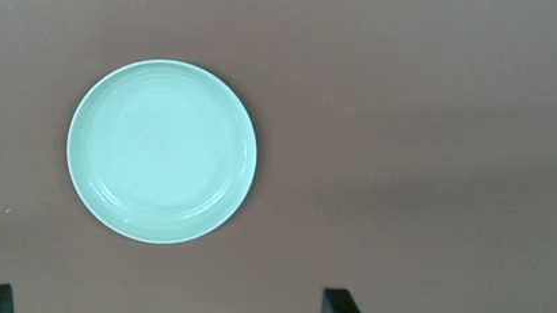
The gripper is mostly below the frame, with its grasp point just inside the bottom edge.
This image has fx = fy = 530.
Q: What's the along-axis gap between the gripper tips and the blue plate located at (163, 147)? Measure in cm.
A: 40
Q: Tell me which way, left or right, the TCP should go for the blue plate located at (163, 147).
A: left
